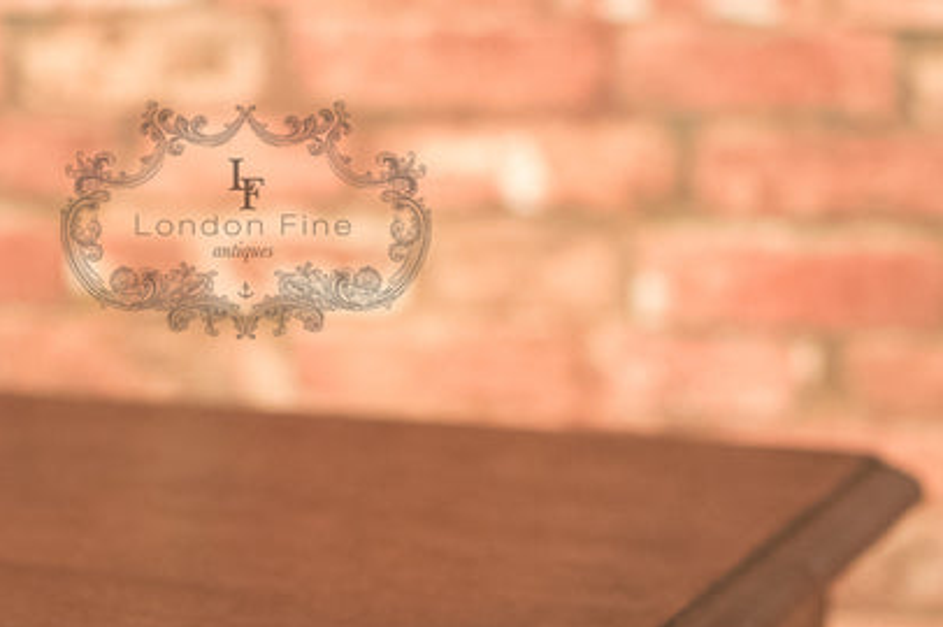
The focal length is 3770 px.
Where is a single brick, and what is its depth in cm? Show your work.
Position in the image: (451, 61)
Endpoints: (291, 49), (607, 73)
Size in pixels = √((607 - 291)² + (73 - 49)²) = 317 px
Actual size ≈ 21.5 cm
Distance = focal length · actual size / size in pixels = 3770 · 21.5 / 317 = 255.7 cm
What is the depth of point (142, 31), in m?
2.601
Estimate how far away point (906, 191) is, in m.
2.524
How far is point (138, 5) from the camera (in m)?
2.598
